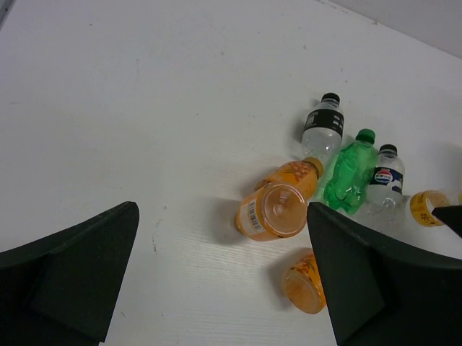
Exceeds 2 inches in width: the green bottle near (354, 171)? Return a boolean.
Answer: True
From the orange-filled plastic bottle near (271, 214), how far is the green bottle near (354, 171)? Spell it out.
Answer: Nine inches.
